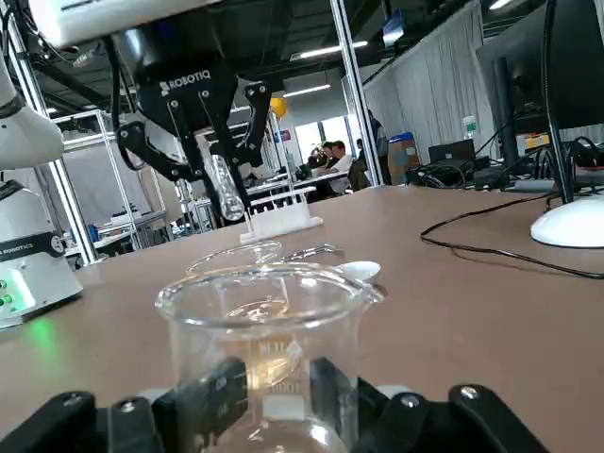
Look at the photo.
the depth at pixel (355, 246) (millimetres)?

~632 mm

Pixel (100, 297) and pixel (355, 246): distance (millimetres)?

~521 mm

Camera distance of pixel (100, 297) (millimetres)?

~734 mm

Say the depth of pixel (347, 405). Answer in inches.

~4.2 in

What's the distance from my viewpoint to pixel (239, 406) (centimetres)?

~11.6 cm

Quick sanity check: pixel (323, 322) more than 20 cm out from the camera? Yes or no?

No

